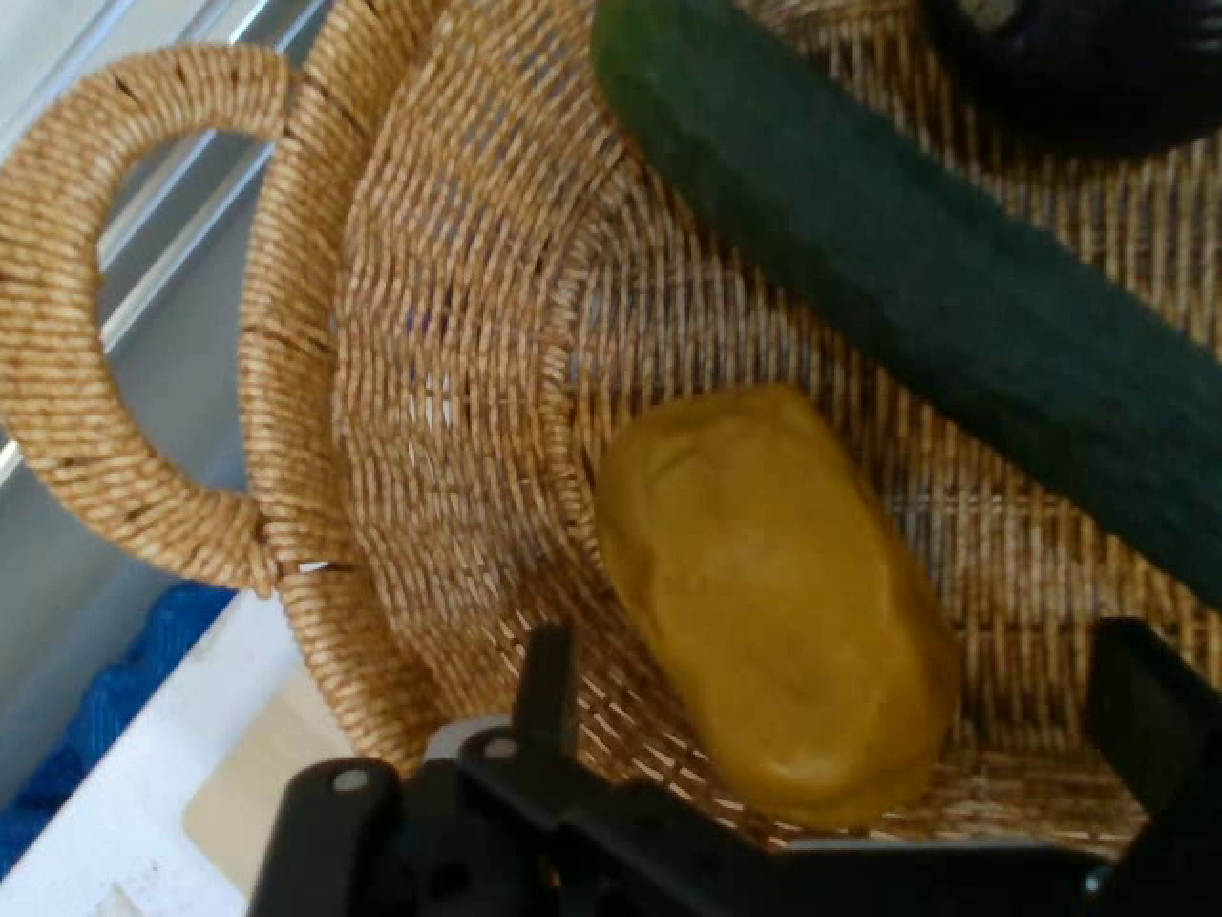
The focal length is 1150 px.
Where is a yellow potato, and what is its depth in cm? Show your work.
Location: (776, 600)
Edges: (664, 406), (900, 807)
Apparent size = √((900 - 664)² + (807 - 406)²) = 465 px
Physical size ≈ 9.0 cm
Depth = focal length · physical size / apparent size = 1150 · 9.0 / 465 = 22.3 cm
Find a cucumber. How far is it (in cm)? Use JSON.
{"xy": [919, 287], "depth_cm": 22.2}
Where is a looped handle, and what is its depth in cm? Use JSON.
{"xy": [52, 329], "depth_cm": 19.2}
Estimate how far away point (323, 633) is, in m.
0.21
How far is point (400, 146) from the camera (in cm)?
25.5
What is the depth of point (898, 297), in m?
0.23
